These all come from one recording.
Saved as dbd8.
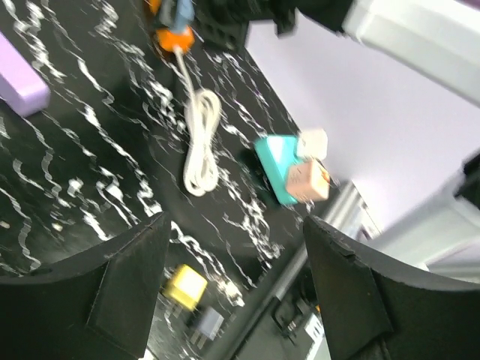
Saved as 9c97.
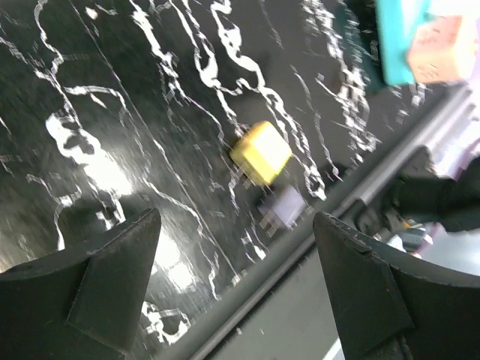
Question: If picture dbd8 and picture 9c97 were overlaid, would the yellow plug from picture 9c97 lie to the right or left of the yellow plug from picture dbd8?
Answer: right

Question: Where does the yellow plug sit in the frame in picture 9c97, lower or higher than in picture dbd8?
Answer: higher

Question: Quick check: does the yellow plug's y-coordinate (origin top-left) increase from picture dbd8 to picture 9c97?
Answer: no

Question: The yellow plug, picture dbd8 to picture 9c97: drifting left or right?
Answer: right

